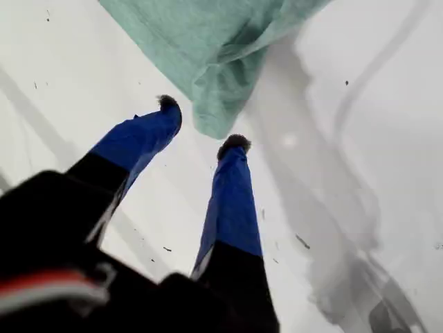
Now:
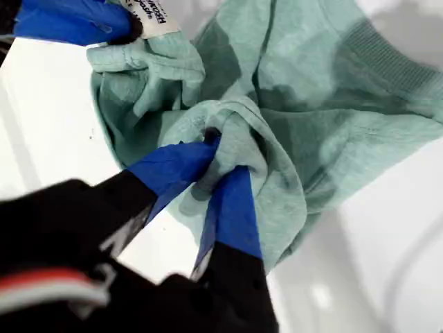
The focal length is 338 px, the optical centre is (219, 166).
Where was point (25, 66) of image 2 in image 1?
out of view
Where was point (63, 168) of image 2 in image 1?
[22, 50]
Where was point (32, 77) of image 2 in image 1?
out of view
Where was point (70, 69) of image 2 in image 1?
out of view
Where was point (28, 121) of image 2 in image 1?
out of view
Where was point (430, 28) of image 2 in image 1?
out of view
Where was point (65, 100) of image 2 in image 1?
out of view
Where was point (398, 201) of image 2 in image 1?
out of view
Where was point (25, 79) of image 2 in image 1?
out of view
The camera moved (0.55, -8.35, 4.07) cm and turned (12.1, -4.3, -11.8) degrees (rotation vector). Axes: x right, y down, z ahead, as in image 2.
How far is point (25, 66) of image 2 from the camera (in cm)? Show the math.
Same point in image 1: out of view, so can't triangulate
Depth ≈ 39.5 cm
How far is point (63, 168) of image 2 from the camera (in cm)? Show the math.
Same point in image 1: (22, 50)
Lens distortion: small
Corrected for the turn = (22, 50) rotated by (-12.1, 4.3, 11.8) degrees = (82, 96)
Shift in y = 96 − 168 = -72 px
Pixels from centre = 96 − 166 = -70 px
Depth = (focal length × move down − pixels from centre × move ahead) ÷ shift = (338 × (-8.35) − (-70) × 4.07) ÷ (-72) = (-2822.3 − (-284.9)) ÷ (-72) = -2537.4 ÷ (-72) = 35.2 cm
